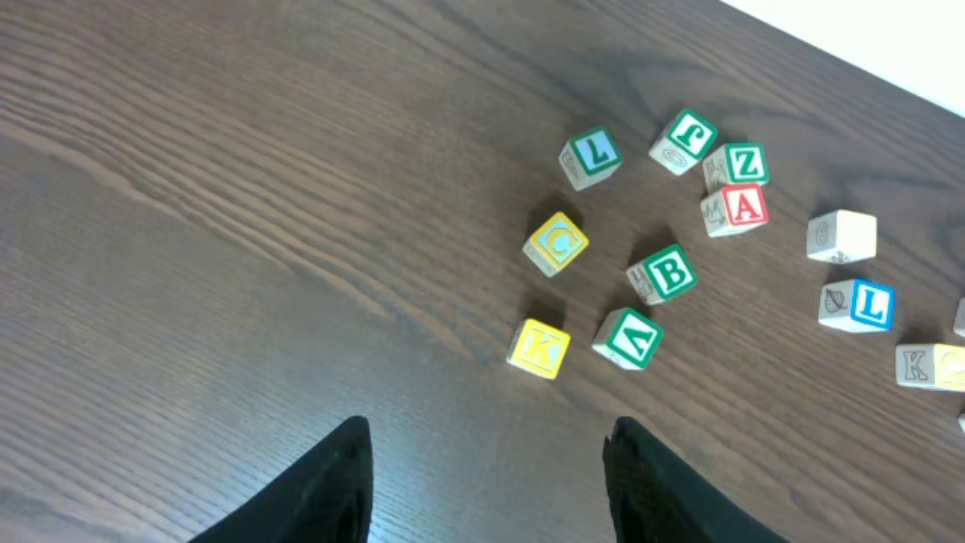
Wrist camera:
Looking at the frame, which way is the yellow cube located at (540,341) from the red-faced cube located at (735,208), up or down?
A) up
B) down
B
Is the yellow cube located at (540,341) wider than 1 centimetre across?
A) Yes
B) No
A
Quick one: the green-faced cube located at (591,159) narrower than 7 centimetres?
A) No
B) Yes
B
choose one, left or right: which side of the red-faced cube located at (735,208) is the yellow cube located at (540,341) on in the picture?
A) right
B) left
B
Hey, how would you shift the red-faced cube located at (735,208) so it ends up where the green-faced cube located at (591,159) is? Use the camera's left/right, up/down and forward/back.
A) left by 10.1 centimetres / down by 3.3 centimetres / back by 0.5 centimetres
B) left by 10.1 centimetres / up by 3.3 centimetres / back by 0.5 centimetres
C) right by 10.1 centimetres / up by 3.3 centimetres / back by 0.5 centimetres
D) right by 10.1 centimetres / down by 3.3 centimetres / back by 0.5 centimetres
B
